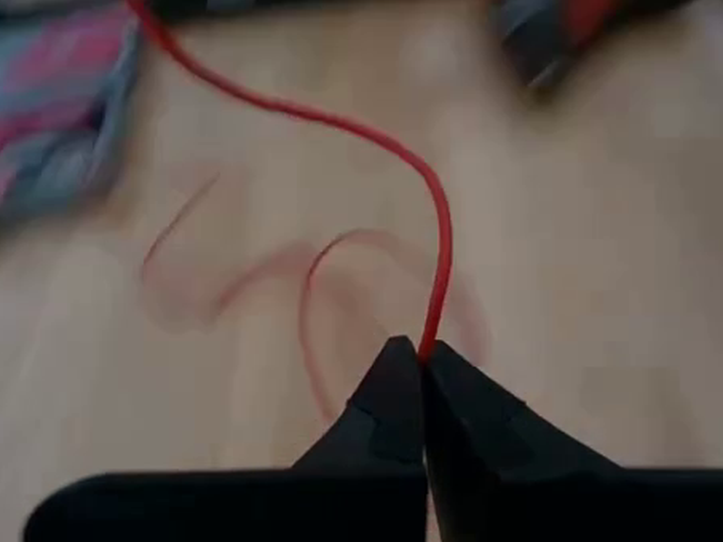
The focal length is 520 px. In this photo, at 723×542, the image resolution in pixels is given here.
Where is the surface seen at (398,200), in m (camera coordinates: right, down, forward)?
(0.024, -0.045, 0.333)

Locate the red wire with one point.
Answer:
(431, 329)

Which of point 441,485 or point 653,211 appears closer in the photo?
point 441,485

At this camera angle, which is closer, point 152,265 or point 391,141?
point 152,265

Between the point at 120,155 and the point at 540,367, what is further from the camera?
the point at 120,155

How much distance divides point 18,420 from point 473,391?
288mm

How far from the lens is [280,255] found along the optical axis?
0.319 metres

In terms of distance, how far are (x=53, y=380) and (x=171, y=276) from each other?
3.35 inches

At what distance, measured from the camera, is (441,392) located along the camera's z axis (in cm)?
8.1

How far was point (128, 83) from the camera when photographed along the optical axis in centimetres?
45.4

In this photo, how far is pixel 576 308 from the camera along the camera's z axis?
266mm

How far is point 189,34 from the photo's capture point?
1.684 ft

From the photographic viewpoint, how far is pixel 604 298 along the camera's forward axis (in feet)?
0.877

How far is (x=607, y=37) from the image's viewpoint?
0.408m

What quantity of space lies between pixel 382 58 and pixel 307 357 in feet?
0.924

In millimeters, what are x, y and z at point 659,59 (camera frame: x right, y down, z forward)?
(225, -160, 381)

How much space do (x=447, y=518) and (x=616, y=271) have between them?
0.233 meters

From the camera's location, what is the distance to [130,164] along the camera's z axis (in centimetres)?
39.7
